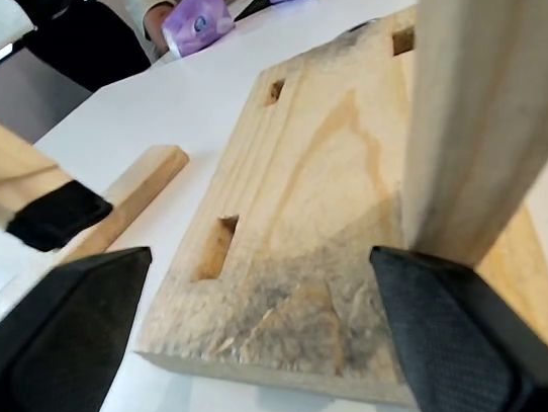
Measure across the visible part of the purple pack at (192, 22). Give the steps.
Real size ≈ 12.3 cm
Endpoints: (164, 36), (226, 6)
Size in the image = √((226 − 164)² + (36 − 6)²) = 69 px
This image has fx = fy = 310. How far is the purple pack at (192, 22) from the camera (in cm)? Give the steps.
Depth = focal length × real size ÷ size in the image = 310 × 12.3 ÷ 69 = 55.3 cm
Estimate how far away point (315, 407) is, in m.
0.10
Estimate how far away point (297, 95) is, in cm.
19.5
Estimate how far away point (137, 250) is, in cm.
9.1
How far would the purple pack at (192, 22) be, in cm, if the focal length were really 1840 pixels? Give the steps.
Depth = focal length × real size ÷ size in the image = 1840 × 12.3 ÷ 69 = 328.0 cm
